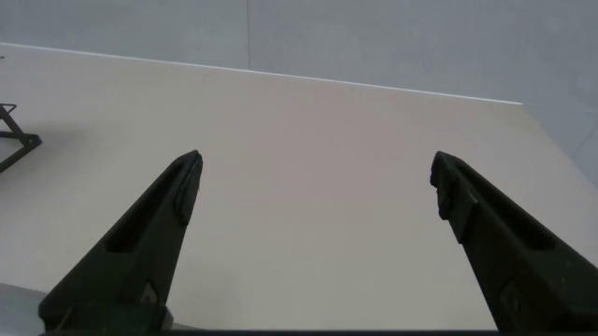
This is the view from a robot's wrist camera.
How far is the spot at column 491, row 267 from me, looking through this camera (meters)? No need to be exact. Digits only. 0.08
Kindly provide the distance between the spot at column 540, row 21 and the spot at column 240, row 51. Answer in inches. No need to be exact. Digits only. 25
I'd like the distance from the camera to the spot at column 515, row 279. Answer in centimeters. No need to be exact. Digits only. 7
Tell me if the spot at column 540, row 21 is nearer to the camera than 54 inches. Yes.
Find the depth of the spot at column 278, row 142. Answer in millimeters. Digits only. 475
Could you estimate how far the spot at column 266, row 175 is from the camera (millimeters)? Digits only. 424
